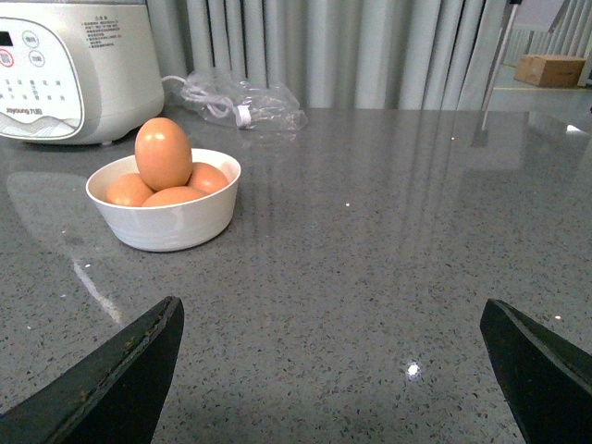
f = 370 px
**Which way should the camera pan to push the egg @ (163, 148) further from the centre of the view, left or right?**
Right.

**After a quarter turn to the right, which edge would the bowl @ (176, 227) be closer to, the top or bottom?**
Top.

